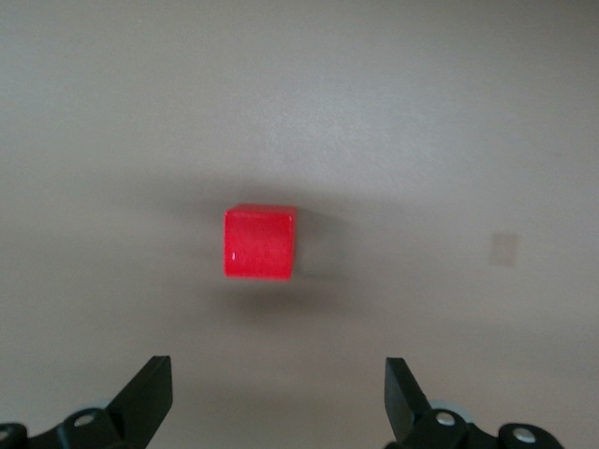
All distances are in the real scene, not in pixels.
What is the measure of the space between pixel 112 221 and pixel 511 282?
0.35 metres

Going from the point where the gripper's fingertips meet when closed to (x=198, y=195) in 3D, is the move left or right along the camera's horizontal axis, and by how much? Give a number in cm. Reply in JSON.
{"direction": "left", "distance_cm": 7.8}

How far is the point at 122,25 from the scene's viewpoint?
0.29 m

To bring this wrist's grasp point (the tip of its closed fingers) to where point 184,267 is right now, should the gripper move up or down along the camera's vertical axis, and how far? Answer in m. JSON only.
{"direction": "up", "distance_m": 0.027}

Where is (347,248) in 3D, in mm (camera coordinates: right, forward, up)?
(39, 312, -17)

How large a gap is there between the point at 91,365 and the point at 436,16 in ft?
1.40

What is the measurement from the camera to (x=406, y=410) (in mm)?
117

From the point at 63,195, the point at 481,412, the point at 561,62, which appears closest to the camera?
the point at 561,62

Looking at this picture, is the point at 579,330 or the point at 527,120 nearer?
the point at 527,120

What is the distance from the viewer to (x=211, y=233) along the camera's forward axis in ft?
1.03

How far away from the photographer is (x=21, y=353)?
338mm

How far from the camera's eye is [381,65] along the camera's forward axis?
0.29 meters

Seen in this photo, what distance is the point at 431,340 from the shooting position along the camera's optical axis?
12.74 inches

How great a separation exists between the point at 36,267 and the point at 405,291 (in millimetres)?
331

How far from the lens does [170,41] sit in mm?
288

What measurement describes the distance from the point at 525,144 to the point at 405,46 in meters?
0.13

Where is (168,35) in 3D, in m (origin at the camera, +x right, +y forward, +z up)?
(-0.107, 0.287, 0.155)

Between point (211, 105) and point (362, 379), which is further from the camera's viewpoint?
point (362, 379)

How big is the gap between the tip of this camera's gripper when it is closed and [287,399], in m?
0.20

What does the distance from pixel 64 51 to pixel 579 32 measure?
40.7 centimetres

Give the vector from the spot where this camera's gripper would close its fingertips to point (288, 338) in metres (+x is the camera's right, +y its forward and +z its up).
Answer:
(-0.002, 0.163, -0.037)

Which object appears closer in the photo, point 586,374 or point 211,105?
point 211,105

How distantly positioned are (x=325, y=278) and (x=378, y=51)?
0.19m

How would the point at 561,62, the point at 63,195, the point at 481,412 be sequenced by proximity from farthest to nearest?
1. the point at 481,412
2. the point at 63,195
3. the point at 561,62

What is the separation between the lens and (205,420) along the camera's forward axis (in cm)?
34.4

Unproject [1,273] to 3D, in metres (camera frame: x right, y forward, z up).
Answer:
(-0.272, 0.326, -0.041)

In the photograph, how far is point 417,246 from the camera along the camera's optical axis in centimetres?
31.0
